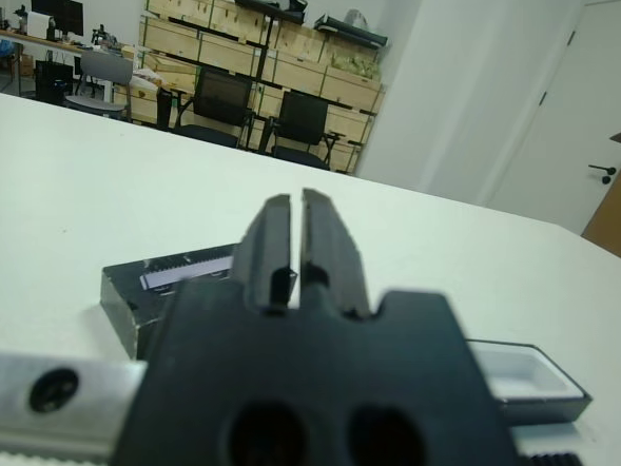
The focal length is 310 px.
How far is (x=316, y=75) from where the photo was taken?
2.744m

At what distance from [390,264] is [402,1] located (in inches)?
121.29

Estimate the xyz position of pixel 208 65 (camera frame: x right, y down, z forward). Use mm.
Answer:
(-906, -1483, 2680)

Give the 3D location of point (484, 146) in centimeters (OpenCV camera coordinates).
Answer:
(153.5, -77.2, 283.5)

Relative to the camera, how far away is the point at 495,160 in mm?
2888

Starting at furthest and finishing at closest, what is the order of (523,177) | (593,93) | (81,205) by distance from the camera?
(523,177) → (593,93) → (81,205)

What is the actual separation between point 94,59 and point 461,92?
2.846 meters

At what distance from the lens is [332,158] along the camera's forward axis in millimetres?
3008

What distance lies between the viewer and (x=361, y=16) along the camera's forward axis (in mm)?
2758

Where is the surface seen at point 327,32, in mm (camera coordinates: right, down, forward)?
(141, -1696, 2605)

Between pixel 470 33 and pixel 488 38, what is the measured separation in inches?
5.98

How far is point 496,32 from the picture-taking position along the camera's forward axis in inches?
97.83

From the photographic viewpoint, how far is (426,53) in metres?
2.531

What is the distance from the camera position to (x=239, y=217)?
1.136ft

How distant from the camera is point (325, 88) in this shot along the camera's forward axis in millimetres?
2786

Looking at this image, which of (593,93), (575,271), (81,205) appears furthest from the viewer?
(593,93)

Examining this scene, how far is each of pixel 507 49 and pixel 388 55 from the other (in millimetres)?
920

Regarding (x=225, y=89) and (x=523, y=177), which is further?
(x=523, y=177)

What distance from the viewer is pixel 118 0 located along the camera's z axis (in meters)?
2.615

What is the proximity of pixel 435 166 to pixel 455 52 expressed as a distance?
3.005ft

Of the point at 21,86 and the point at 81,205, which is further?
the point at 21,86

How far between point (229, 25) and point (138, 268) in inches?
120.98

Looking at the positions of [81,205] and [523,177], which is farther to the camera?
[523,177]
